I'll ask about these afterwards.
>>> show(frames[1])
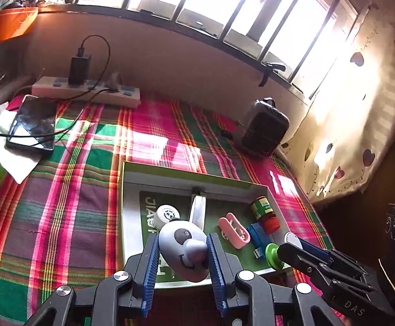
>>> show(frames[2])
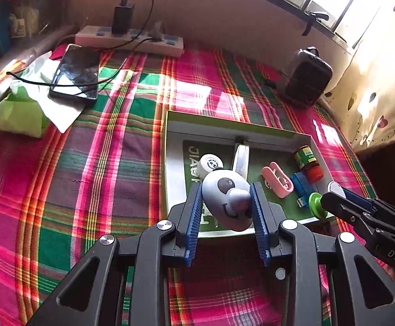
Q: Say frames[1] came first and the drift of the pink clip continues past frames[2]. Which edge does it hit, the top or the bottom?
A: the top
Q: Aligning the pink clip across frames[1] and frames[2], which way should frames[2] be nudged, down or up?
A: down
